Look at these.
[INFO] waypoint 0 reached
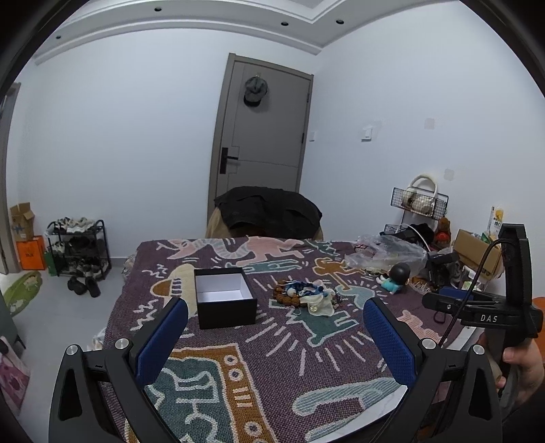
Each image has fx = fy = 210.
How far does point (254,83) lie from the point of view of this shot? Point (254,83) is at a depth of 146 cm.
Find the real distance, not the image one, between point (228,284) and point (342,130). A string stretched from point (228,284) to point (342,130) would measure 149 cm.
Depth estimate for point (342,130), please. The range from the camera to point (342,130) is 142 cm.
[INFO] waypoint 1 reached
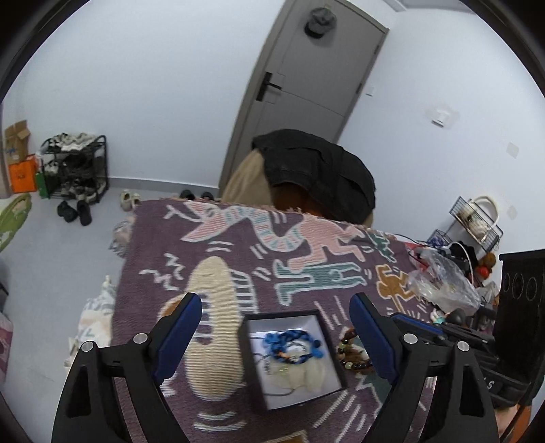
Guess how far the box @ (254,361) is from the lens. The range from the camera to the box @ (254,361) is 19 cm.
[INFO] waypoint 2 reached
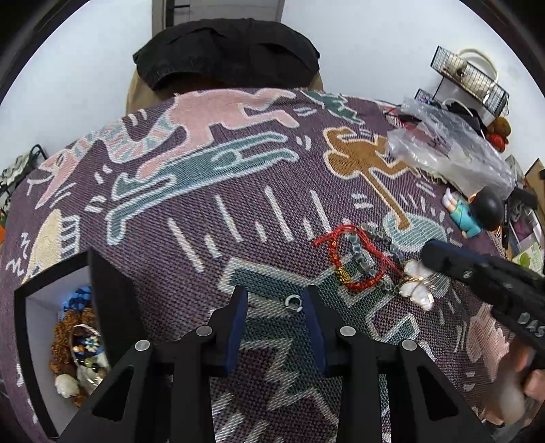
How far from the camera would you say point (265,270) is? The estimated depth of point (265,270) from the camera is 16 cm.
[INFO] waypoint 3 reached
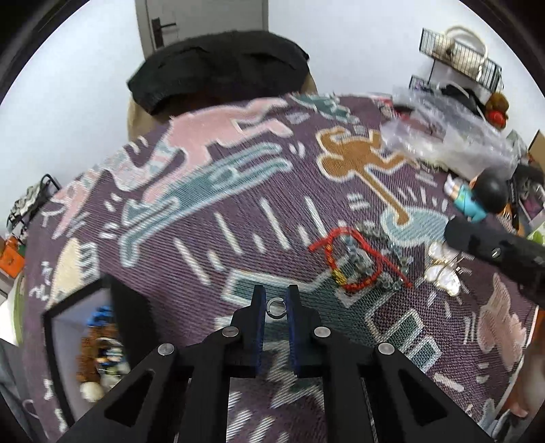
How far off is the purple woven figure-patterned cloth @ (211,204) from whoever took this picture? From where the picture was taken, the purple woven figure-patterned cloth @ (211,204) is about 21 cm away.
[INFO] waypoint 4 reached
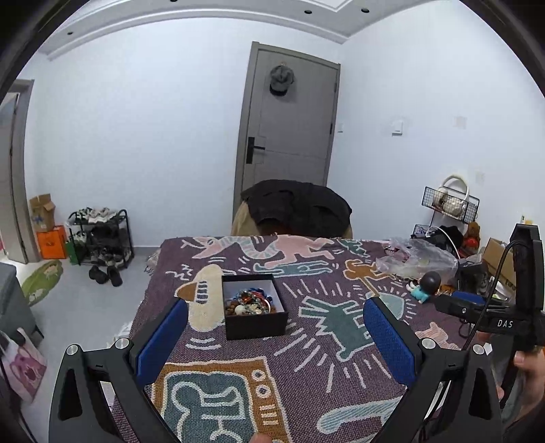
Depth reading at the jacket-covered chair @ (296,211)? The scene depth at the jacket-covered chair @ (296,211) is 89 cm.
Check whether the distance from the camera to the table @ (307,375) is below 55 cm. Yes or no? yes
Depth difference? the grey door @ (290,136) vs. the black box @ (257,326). The grey door @ (290,136) sits deeper in the scene than the black box @ (257,326), by 141 cm.
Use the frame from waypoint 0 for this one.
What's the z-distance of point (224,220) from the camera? Point (224,220) lies at roughly 84 cm from the camera.
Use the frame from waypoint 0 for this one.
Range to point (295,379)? Relative to the camera, point (295,379) sits at a depth of 26 cm.
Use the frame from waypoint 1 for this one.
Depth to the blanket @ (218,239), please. The camera is separated from the blanket @ (218,239) by 38 cm.
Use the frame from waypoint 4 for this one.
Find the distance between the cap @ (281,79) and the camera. The z-distance from the camera to the cap @ (281,79) is 138 cm.
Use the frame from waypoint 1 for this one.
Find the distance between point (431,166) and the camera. The range from the camera to point (431,166) is 87 cm.
